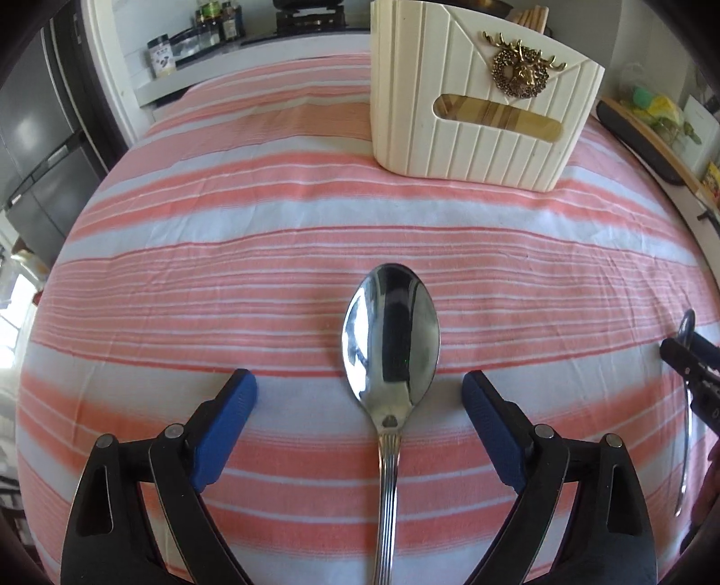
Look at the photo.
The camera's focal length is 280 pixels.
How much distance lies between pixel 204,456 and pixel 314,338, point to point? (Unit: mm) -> Roughly 70 millimeters
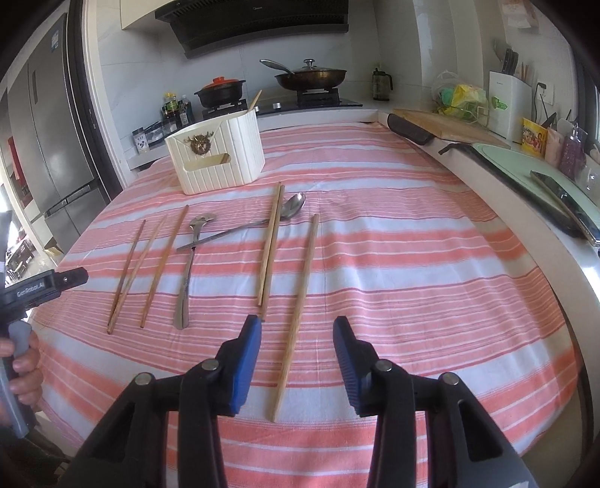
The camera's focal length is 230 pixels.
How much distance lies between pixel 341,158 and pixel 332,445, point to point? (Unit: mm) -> Roughly 449 millimeters
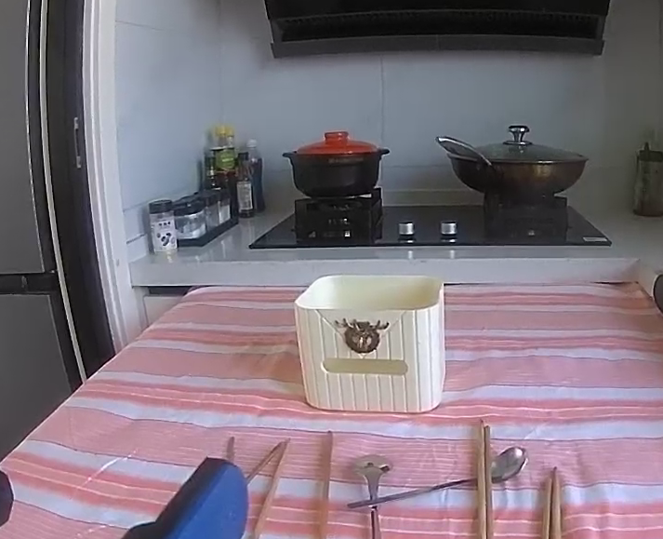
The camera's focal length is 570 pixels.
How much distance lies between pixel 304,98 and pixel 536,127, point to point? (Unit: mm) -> Roughly 652 millimeters
